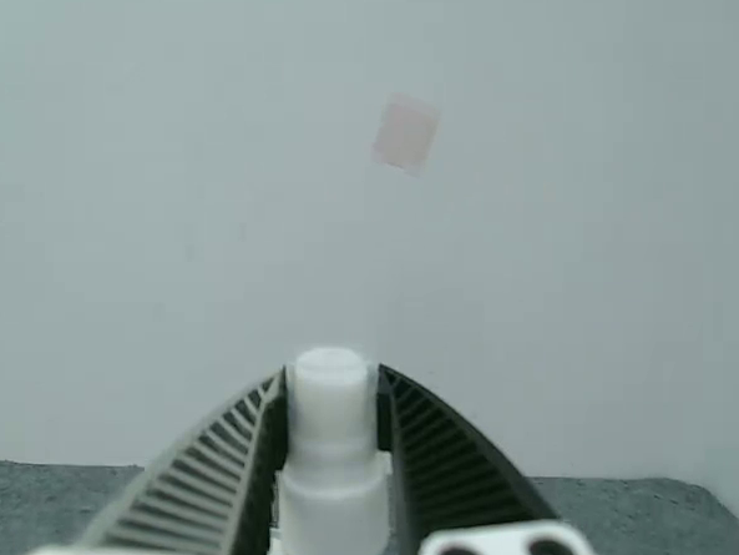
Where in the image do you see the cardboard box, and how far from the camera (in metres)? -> Can't see any cardboard box.
Depth of the white wall at (339, 171) from the viewer in metres? Roughly is fine. Leave out the unit. -> 0.58
